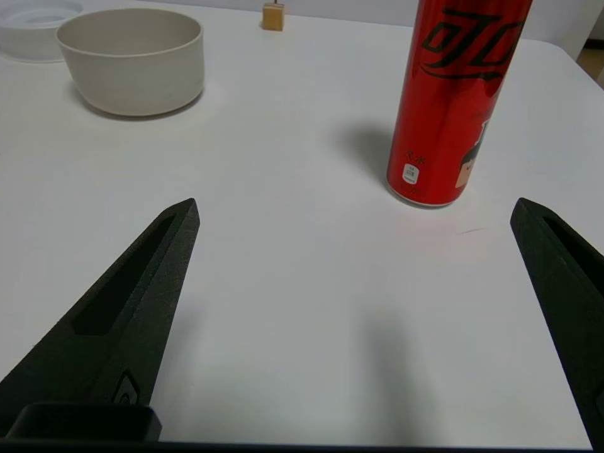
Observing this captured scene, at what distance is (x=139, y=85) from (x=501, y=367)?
1.026 ft

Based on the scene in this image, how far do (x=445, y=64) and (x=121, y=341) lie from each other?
0.205 m

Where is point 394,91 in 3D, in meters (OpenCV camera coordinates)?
(0.095, -0.139, 0.420)

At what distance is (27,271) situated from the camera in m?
0.221

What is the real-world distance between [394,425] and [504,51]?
0.191 meters

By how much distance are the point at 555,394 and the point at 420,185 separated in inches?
5.51

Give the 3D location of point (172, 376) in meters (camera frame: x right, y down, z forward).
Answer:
(-0.057, 0.066, 0.182)

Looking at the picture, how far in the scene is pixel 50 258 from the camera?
22.8cm

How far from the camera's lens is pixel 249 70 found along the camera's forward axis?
435mm

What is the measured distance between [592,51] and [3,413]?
369.5 centimetres

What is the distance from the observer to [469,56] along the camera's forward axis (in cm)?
20.8

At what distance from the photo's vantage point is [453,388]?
0.183 m

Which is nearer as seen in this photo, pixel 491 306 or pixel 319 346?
pixel 319 346

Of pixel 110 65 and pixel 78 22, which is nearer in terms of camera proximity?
pixel 110 65

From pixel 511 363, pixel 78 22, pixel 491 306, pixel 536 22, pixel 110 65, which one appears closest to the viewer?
pixel 511 363

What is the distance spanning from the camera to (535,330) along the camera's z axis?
208 mm

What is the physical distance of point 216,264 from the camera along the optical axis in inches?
9.11

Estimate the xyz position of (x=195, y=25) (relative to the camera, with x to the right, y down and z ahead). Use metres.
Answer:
(-0.095, -0.179, 0.369)

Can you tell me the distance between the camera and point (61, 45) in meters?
0.314

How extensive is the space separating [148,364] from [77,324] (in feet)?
0.060

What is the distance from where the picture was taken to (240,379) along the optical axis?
7.16 inches

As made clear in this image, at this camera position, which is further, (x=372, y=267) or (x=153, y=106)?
(x=153, y=106)

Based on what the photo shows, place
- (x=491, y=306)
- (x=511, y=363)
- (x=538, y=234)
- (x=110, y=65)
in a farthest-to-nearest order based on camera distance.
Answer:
(x=110, y=65) > (x=491, y=306) > (x=511, y=363) > (x=538, y=234)
